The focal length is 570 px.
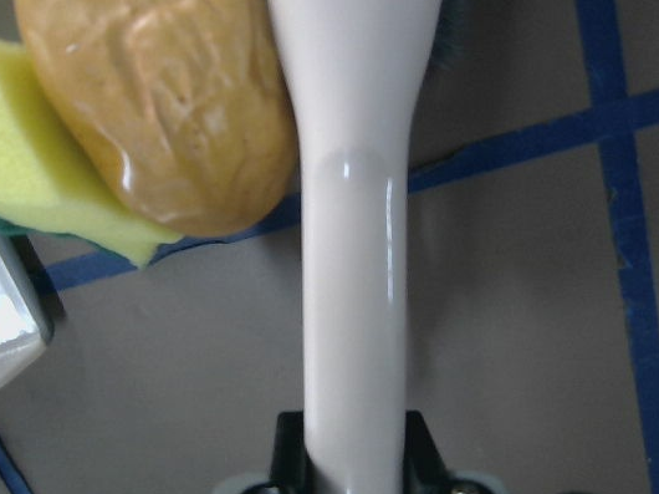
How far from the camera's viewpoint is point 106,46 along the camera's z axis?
0.122 m

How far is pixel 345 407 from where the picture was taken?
0.130 metres

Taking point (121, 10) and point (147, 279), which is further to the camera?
point (147, 279)

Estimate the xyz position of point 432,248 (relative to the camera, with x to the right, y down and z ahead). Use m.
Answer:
(0.033, 0.000, 0.186)

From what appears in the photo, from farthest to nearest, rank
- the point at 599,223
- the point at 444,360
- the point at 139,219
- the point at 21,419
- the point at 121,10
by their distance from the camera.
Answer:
1. the point at 21,419
2. the point at 444,360
3. the point at 599,223
4. the point at 139,219
5. the point at 121,10

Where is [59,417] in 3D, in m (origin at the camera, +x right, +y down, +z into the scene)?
(-0.104, 0.066, 0.220)

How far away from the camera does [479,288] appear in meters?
0.189

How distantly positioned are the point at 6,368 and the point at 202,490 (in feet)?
0.289

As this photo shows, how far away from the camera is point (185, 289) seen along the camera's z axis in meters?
0.195

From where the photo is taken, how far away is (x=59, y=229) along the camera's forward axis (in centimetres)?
14.8

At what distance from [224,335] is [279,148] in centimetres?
8.7

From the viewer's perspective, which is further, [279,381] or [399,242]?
[279,381]

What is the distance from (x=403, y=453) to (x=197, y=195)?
7.8cm

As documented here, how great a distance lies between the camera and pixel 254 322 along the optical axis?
0.199 metres

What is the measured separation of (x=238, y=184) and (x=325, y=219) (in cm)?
2.4

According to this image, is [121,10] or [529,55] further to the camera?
[529,55]

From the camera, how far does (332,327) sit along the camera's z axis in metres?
0.131

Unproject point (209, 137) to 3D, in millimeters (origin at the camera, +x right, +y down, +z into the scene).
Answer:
(-27, -25, 130)

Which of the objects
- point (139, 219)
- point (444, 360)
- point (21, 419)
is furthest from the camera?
point (21, 419)

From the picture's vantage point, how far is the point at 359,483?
0.131 meters

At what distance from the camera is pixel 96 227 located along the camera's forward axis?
0.148 meters

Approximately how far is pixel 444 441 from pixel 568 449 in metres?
0.044

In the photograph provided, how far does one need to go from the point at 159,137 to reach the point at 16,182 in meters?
0.038
